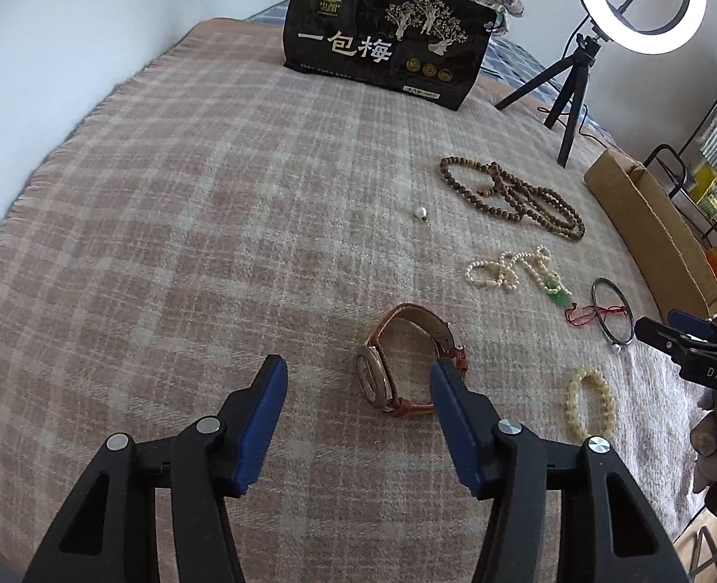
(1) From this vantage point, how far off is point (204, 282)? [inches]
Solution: I'd say 6.6 in.
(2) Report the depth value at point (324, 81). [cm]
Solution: 31.3 cm, roughly.
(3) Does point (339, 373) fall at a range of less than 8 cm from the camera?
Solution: no
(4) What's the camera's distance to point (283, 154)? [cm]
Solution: Approximately 23.0 cm.
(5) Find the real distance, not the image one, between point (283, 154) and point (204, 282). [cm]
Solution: About 12.3 cm, straight-line.
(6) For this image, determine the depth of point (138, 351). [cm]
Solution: It's about 13.9 cm away.
